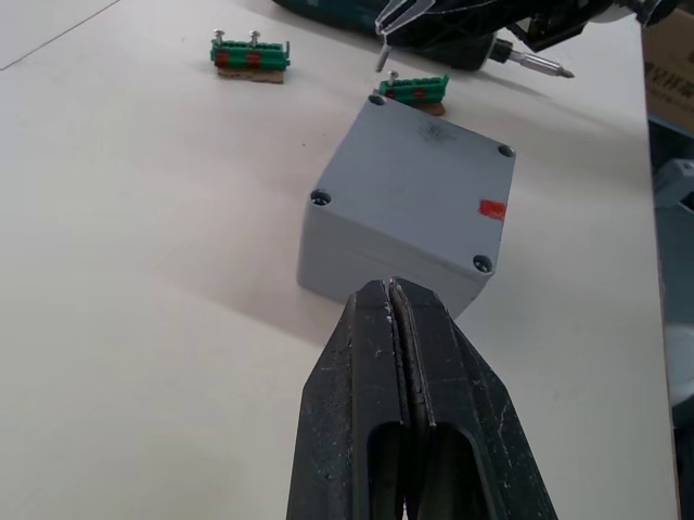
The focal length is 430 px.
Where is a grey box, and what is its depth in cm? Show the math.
Location: (408, 199)
Edges: (312, 191), (502, 224)
Apparent span = √((502 - 312)² + (224 - 191)²) = 193 px
Real span ≈ 7.3 cm
Depth = focal length · real span / apparent span = 430 · 7.3 / 193 = 16.3 cm
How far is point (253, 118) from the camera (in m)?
0.250
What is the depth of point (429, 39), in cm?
18.6
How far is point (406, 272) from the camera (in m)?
0.160
